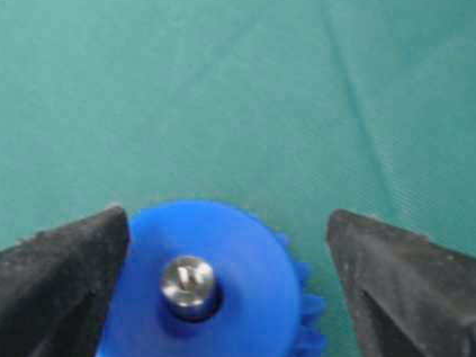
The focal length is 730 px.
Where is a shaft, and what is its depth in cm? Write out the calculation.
Location: (188, 280)
Opposite edges: (190, 256), (190, 321)
Size in pixels = 321 − 256 = 65 px
Physical size ≈ 1.5 cm
Distance = focal length × physical size / size in pixels = 730 × 1.5 / 65 = 16.8 cm
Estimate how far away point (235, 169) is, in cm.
23.8
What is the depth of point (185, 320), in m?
0.17
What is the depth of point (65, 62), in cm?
25.8
